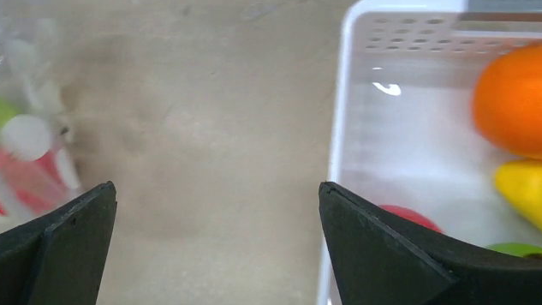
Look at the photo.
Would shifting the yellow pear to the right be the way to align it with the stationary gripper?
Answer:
no
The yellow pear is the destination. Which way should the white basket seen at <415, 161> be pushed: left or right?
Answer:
right
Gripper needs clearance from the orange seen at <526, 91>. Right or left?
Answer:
left
